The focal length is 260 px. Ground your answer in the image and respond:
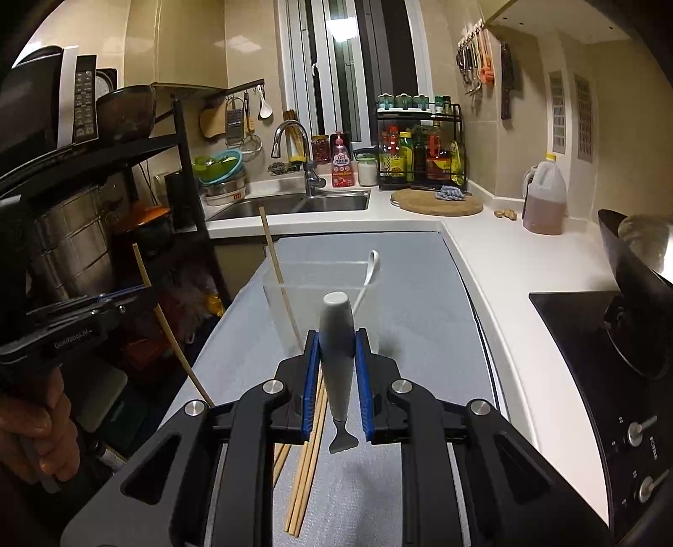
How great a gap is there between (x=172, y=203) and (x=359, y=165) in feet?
2.843

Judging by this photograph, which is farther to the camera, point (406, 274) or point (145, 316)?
point (145, 316)

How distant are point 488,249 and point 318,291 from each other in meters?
0.457

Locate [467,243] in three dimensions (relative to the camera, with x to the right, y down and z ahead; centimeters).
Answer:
(32.1, -7.9, 57.0)

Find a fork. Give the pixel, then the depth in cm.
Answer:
(336, 337), 10.9 cm

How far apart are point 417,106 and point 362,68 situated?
16.40 inches

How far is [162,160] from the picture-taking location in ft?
3.110

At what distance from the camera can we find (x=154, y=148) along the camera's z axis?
54.6 centimetres

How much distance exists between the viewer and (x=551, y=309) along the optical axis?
0.323 metres

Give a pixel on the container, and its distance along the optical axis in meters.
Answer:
(366,302), 0.303 meters

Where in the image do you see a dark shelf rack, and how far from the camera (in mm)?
(184, 144), 673 mm

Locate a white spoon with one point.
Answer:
(371, 269)

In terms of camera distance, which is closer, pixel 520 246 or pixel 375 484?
pixel 375 484

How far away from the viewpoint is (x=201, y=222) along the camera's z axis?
2.703ft

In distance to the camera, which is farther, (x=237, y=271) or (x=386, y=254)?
(x=237, y=271)

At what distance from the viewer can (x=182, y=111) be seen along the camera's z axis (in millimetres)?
618

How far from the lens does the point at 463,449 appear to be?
2.23 inches

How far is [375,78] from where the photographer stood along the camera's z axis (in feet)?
3.401

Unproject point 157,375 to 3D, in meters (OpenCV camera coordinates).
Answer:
(-0.589, 0.327, 0.654)

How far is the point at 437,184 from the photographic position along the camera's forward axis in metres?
1.030

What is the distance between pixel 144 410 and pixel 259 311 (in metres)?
0.543
